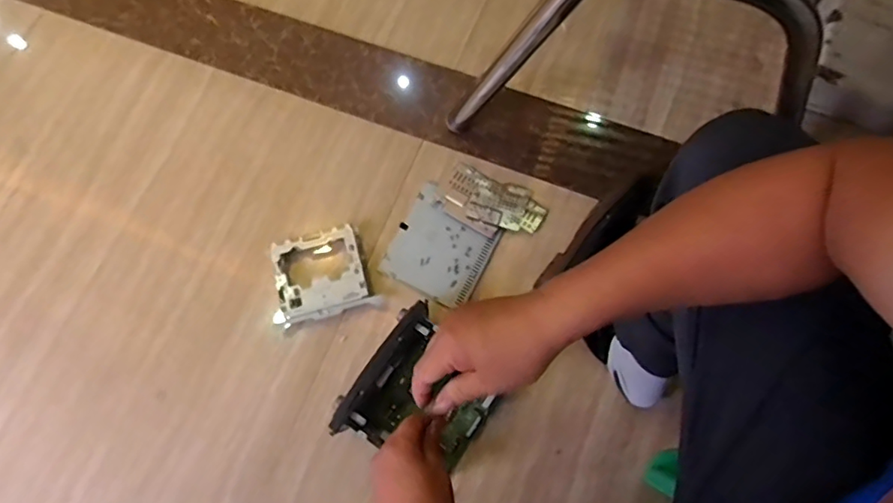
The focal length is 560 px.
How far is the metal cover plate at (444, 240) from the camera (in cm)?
92.0
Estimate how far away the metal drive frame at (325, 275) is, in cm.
89.9
